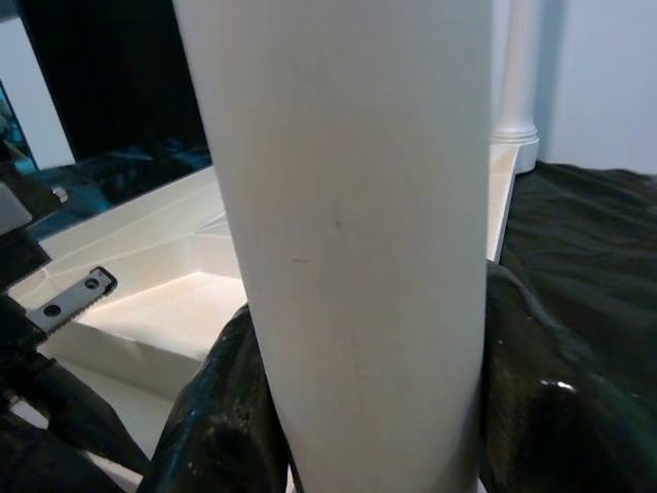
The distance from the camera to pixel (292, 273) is 55mm.
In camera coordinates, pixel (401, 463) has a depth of 61mm.
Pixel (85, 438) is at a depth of 140mm.
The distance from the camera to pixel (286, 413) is 63mm.
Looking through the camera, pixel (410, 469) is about 62mm away.
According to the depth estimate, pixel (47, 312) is 150mm from the camera.
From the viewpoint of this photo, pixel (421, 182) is 52mm away.
